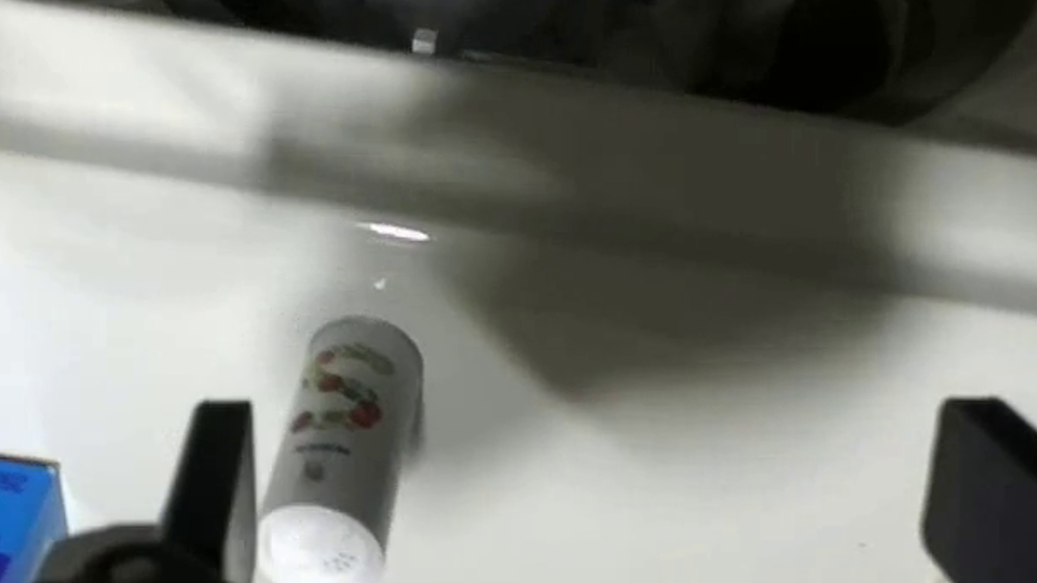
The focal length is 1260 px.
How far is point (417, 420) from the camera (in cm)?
46.0
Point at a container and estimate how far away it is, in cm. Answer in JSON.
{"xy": [341, 441], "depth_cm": 38.4}
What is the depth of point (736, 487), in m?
0.456
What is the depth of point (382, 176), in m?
0.427
